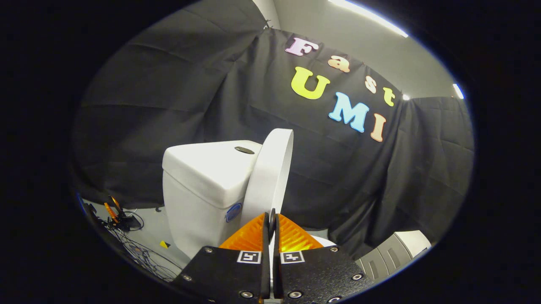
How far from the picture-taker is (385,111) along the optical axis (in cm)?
101.0

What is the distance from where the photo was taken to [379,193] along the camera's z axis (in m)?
0.971

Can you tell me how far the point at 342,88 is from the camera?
3.296ft

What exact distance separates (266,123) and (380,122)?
1.136 m

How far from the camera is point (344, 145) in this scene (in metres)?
1.048

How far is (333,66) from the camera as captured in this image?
993mm

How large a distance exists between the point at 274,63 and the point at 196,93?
0.728 meters

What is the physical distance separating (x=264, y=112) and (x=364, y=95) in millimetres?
1028

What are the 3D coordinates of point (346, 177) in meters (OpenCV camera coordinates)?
(0.644, 0.243, 1.084)

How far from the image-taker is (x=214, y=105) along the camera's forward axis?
2.974 ft

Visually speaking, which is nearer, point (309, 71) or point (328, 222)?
point (309, 71)

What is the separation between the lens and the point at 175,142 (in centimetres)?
72.2

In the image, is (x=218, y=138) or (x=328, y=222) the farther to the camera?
(x=328, y=222)

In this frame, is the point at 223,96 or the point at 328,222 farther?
the point at 328,222

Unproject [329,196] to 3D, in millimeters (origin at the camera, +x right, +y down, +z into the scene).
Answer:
(504, 449, 1108)

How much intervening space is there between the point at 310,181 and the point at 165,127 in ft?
3.771

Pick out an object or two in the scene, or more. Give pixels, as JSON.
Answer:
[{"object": "toilet lid", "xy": [270, 173]}, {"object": "grey cabinet", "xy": [393, 251]}, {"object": "tank", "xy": [203, 177]}]

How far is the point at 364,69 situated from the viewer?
0.977m
